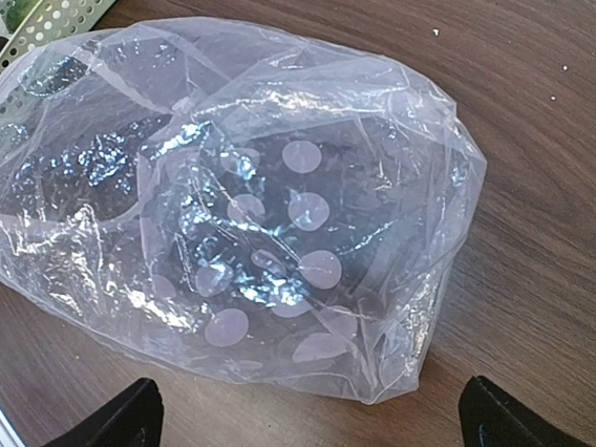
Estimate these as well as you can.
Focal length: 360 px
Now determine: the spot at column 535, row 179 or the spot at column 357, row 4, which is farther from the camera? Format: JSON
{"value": "spot at column 357, row 4"}
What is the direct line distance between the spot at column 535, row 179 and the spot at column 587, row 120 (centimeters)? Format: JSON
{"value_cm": 7.7}
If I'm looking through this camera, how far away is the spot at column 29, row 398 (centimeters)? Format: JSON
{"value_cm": 25.4}
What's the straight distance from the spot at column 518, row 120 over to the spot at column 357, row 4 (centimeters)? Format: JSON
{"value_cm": 16.2}
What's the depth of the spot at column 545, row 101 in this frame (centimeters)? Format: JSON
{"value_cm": 21.2}
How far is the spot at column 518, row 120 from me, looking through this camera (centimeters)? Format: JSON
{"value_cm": 21.4}
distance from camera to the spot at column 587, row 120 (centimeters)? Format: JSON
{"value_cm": 20.2}
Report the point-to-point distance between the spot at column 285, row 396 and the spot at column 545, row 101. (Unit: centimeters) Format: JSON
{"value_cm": 28.1}
